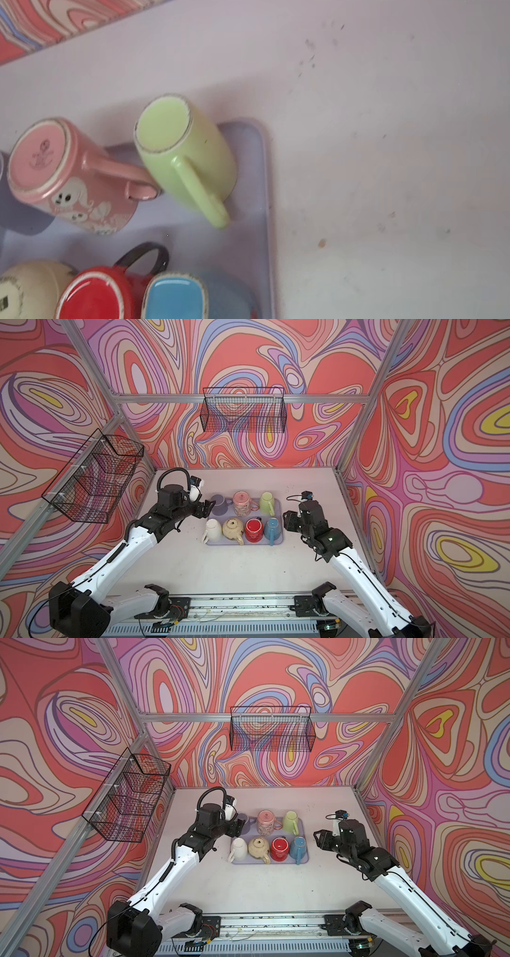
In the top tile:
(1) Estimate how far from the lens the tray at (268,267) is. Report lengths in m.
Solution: 0.298
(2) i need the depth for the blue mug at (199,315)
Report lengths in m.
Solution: 0.191
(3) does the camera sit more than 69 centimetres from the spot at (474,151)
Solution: No.
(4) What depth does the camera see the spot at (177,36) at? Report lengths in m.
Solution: 0.474
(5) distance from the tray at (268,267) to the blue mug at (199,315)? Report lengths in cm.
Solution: 11.7
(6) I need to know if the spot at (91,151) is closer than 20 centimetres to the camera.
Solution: No.
